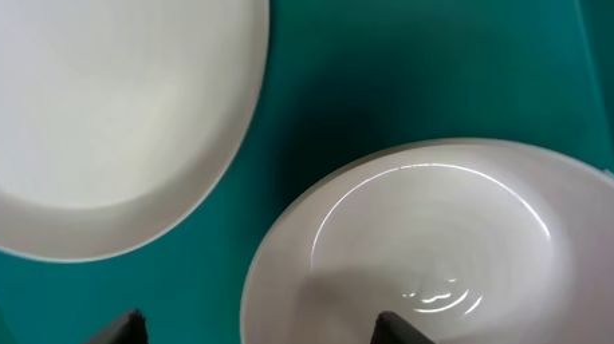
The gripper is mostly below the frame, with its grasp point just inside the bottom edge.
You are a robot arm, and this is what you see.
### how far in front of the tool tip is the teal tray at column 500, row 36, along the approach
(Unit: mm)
76 mm

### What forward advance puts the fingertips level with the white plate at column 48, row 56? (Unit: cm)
10.9 cm

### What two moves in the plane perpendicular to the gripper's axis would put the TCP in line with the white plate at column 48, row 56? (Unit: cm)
left: 8.6 cm / up: 4.2 cm

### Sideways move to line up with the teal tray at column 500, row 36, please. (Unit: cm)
right: 7.9 cm

